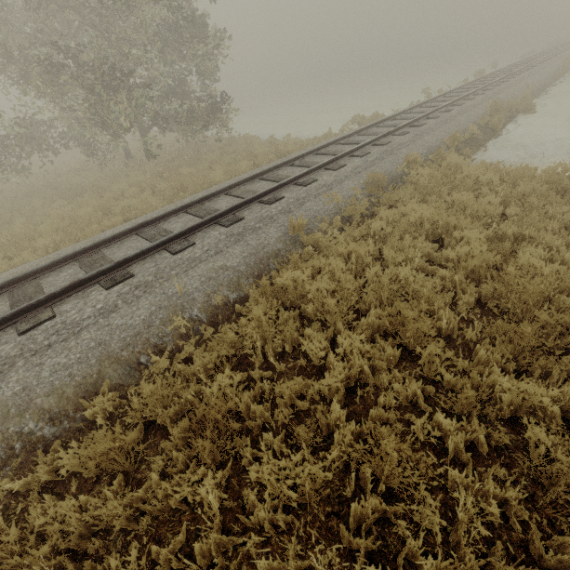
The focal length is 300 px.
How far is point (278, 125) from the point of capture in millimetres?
23641

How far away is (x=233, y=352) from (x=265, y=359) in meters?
0.50

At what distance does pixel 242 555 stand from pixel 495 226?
6.42m

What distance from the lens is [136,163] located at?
14867 millimetres

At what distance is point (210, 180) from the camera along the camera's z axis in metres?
12.0

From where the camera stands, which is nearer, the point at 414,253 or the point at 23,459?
the point at 23,459

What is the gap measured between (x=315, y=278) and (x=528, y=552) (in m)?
3.91

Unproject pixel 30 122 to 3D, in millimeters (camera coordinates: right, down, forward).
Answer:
(-11766, -7529, 13686)

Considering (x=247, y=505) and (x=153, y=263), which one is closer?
(x=247, y=505)

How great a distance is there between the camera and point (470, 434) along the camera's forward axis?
3.10 metres

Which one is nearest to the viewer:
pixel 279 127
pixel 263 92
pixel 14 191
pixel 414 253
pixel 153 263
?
pixel 414 253

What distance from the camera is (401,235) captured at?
6.34 metres

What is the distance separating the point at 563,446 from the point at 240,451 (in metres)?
3.20

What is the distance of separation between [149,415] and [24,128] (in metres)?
16.8

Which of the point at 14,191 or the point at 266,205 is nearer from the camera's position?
the point at 266,205

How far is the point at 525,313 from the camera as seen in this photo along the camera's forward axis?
13.4ft

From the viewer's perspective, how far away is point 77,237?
9072mm

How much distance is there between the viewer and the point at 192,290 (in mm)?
5338

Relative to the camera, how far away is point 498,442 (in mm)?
2990

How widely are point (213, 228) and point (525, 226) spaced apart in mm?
6390

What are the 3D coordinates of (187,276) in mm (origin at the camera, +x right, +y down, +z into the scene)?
(-1876, -167, 5726)

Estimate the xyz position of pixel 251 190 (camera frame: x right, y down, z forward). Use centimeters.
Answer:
(-98, -278, 867)

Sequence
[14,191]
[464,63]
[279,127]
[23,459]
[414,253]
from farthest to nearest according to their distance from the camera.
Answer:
1. [464,63]
2. [279,127]
3. [14,191]
4. [414,253]
5. [23,459]
